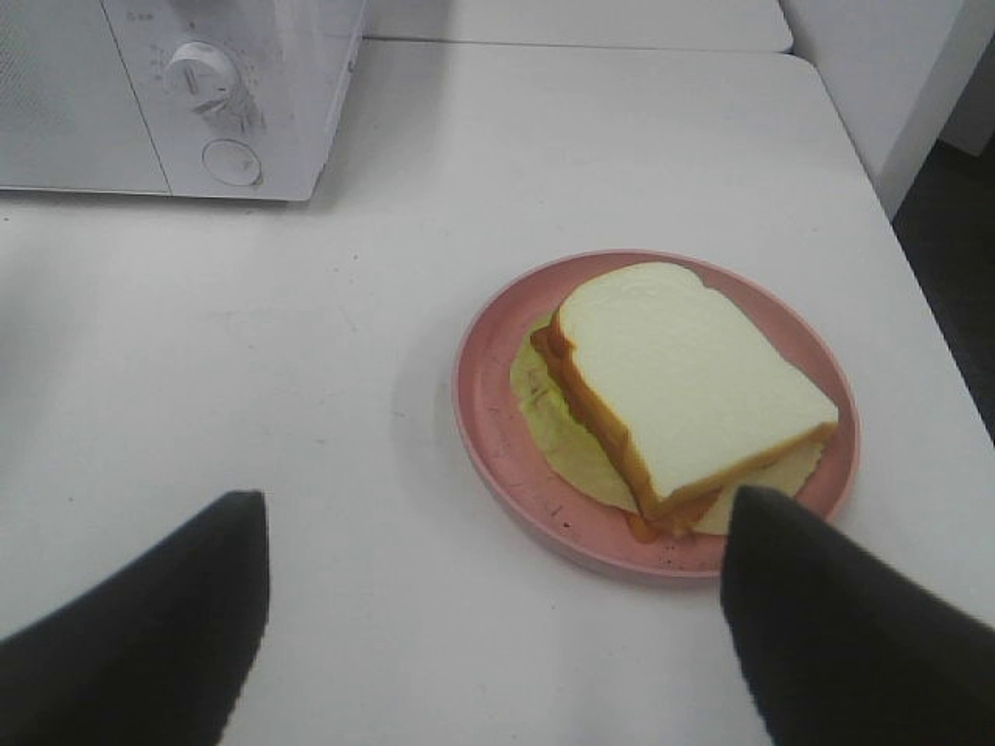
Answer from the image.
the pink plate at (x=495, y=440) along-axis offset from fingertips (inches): 10.2
